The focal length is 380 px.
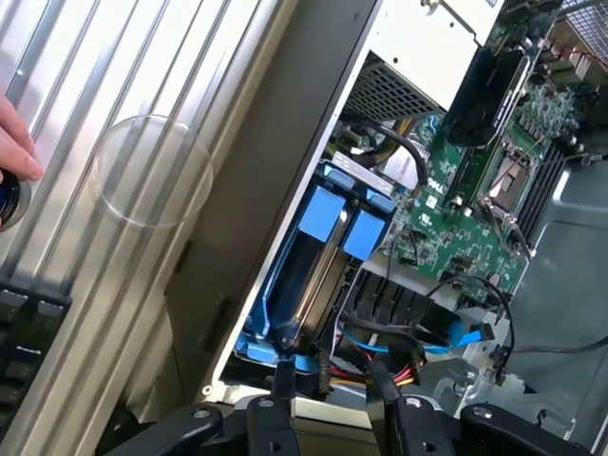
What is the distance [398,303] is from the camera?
0.323 m

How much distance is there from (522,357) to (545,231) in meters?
0.168

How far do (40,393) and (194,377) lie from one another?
0.213m

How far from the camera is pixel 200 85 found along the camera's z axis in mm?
319

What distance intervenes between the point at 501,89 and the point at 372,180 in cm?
21.5

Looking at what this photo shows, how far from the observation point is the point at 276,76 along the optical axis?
0.295m

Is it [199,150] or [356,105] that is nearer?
[356,105]

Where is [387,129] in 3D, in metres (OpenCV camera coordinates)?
(0.061, -0.075, 0.273)

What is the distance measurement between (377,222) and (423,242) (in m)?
0.219

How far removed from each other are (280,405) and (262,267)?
0.090m

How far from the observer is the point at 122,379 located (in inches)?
13.21

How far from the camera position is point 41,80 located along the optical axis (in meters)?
0.274

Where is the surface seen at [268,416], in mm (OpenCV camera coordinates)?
(-9, 45, 92)

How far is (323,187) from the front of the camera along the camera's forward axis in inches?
8.13

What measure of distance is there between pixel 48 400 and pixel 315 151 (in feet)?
1.041

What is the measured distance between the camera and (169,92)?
0.310 metres

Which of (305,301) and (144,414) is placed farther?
(144,414)

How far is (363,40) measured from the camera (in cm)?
18.3

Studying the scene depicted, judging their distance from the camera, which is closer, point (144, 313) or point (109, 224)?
point (109, 224)

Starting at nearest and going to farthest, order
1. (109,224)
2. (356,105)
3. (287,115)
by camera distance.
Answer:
(287,115) < (356,105) < (109,224)

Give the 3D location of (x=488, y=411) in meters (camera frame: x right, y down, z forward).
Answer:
(0.048, 0.046, 0.096)

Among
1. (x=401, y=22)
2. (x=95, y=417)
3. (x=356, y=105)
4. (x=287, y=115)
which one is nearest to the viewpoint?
(x=401, y=22)

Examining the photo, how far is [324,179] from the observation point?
0.214 meters
